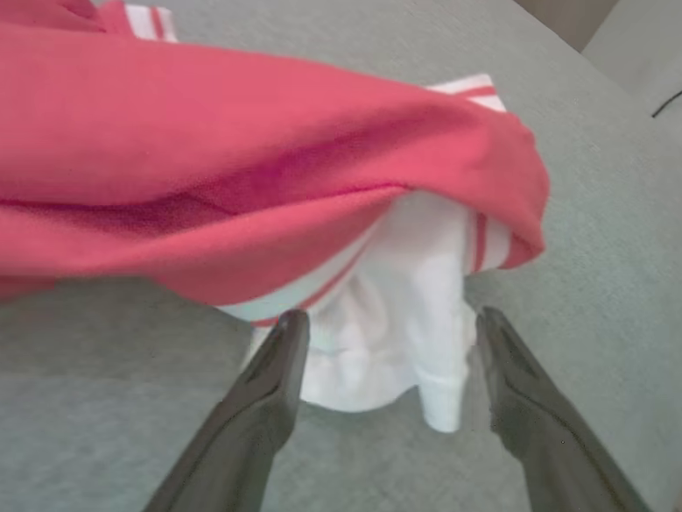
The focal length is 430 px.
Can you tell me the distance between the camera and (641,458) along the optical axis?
171mm

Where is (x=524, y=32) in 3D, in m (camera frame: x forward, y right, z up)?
(0.403, 0.175, 0.213)

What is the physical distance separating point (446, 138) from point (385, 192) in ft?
0.075

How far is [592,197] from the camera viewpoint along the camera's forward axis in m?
0.267

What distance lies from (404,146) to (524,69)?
0.298 m

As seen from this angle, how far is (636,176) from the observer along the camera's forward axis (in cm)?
31.0

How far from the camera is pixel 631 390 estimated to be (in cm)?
18.8

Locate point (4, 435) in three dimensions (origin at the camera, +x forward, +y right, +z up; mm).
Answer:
(103, -78, -42)

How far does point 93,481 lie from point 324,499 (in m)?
0.060

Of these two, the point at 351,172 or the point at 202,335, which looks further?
the point at 202,335

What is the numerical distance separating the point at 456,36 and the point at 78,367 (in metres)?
0.326

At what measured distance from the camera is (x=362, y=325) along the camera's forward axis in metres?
0.125

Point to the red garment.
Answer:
[94,145]

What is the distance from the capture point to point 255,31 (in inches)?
8.94

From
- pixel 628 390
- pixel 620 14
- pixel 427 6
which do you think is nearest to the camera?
pixel 628 390

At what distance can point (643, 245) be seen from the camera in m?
0.258

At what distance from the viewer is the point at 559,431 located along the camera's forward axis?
6.5 cm

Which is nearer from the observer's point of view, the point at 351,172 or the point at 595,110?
the point at 351,172
